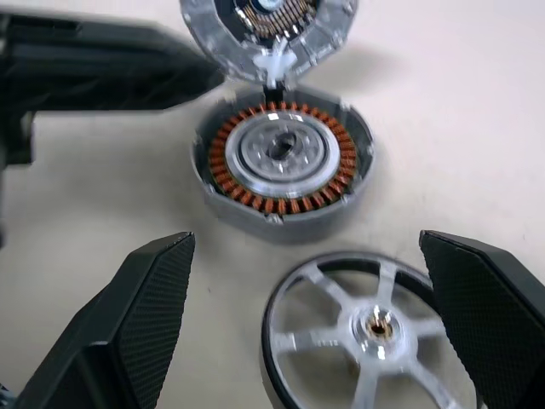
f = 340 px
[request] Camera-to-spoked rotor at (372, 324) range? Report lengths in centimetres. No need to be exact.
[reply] 13 centimetres, roughly.
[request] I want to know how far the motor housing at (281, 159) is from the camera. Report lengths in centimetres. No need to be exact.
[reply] The camera is 17 centimetres from the motor housing at (281, 159).
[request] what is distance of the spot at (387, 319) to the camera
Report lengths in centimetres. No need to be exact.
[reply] I'd say 13 centimetres.
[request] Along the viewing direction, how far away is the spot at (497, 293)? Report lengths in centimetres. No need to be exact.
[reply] Approximately 7 centimetres.
